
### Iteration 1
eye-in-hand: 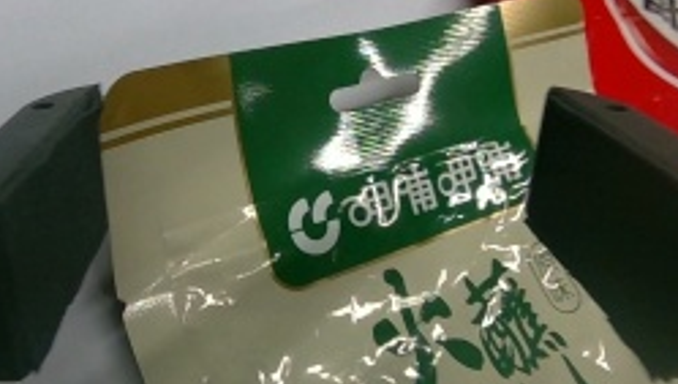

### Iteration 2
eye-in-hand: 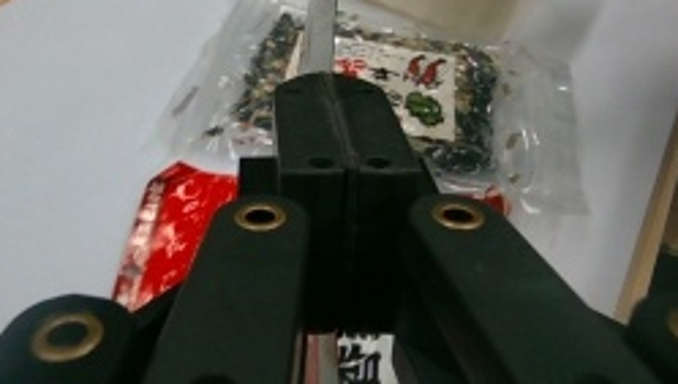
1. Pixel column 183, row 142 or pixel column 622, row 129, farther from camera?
Pixel column 622, row 129
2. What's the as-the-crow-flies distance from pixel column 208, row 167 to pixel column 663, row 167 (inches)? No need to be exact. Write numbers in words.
Twelve inches
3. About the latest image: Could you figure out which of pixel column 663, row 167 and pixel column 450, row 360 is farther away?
Pixel column 663, row 167
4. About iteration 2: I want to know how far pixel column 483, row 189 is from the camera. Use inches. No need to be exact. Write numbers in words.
Fifteen inches
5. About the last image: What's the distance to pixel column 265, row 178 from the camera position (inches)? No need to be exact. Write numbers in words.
Four inches
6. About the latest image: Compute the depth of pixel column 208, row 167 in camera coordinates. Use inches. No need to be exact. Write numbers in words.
Fifteen inches
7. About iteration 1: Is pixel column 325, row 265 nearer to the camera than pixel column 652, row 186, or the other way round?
Pixel column 652, row 186
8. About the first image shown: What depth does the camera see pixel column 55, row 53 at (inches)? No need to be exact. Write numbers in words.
Five inches
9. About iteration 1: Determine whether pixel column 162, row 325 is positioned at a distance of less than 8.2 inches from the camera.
Yes
